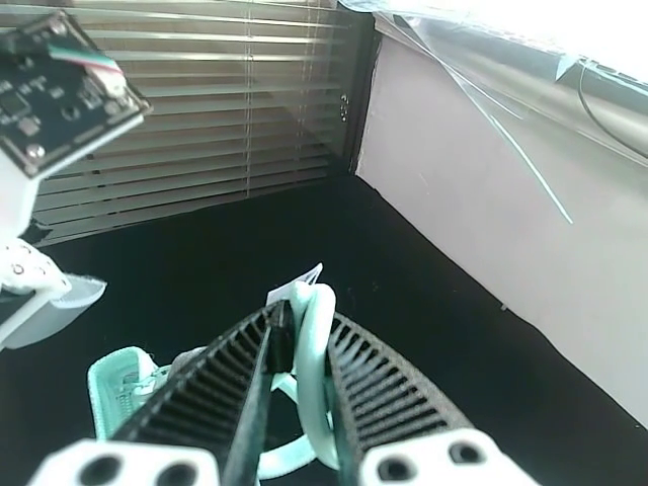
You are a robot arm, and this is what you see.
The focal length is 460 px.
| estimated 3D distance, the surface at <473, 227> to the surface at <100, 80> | 52 cm |
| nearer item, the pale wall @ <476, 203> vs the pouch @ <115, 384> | The pouch |
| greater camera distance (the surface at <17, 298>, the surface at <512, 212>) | The surface at <512, 212> |
